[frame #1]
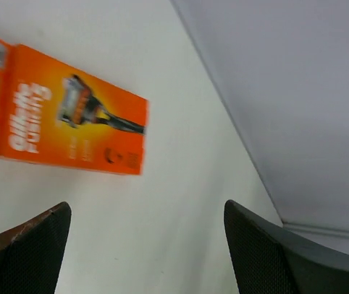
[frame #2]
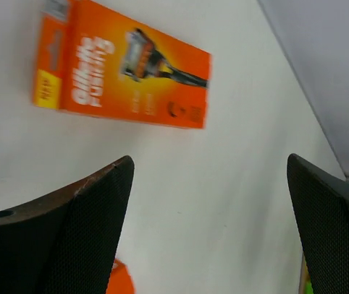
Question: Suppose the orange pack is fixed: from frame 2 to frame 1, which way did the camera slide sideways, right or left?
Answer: Right.

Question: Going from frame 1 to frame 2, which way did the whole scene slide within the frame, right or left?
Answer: Right.

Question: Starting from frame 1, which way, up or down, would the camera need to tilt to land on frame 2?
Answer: Down.

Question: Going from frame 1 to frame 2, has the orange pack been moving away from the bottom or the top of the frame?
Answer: The bottom.

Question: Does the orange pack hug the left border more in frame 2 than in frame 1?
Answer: No.

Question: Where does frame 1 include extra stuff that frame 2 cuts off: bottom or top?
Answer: Top.

